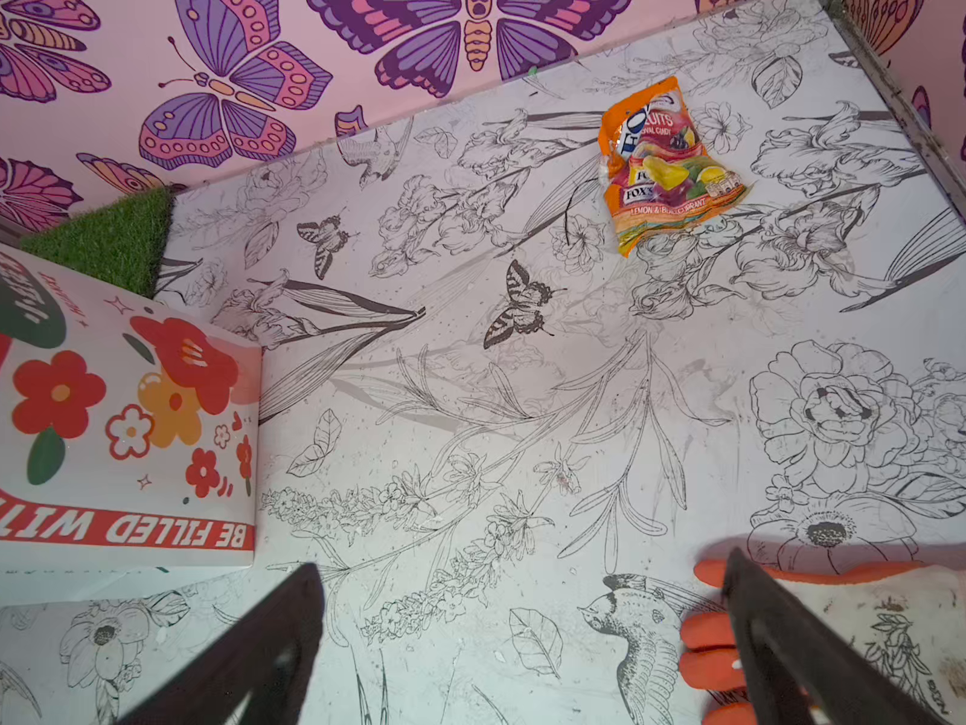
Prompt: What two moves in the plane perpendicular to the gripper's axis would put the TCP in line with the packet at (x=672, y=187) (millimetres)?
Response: 127 mm right / 51 mm up.

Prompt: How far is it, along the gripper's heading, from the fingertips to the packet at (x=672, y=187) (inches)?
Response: 12.5 in.

